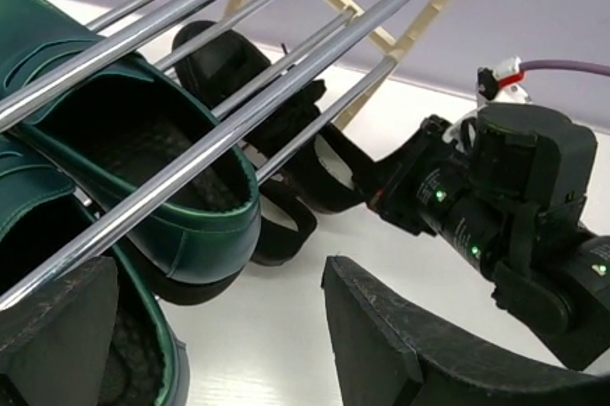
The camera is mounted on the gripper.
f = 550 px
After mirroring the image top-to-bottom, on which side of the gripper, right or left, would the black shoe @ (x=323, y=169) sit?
right
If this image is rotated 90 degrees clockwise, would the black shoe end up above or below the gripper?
below
